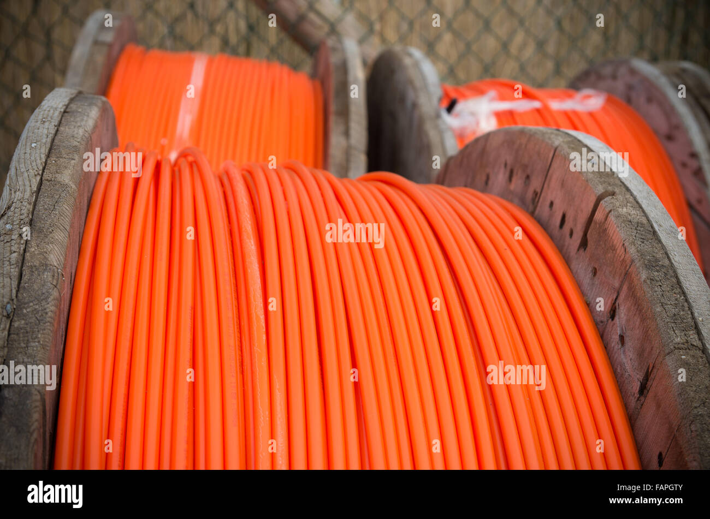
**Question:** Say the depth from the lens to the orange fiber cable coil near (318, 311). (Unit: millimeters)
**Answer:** 1016 millimeters

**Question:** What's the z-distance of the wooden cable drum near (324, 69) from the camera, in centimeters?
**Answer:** 172.2 centimeters

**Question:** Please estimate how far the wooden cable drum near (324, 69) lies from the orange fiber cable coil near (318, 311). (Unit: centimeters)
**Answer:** 81.8 centimeters

